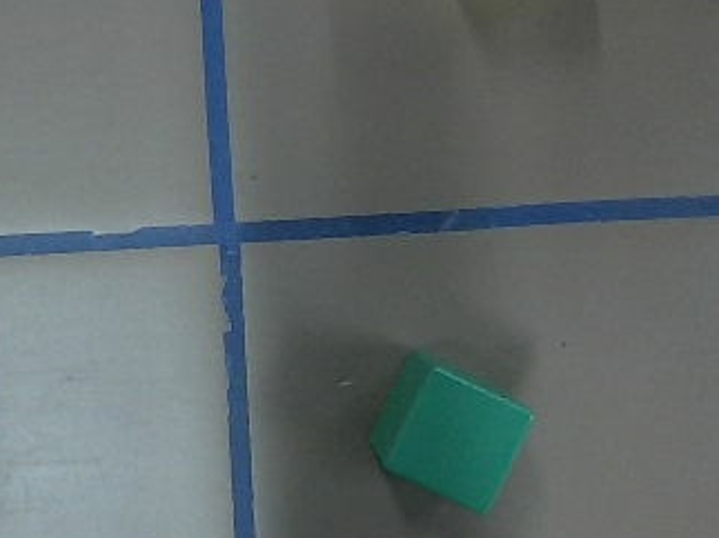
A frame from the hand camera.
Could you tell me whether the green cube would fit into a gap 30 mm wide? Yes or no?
no
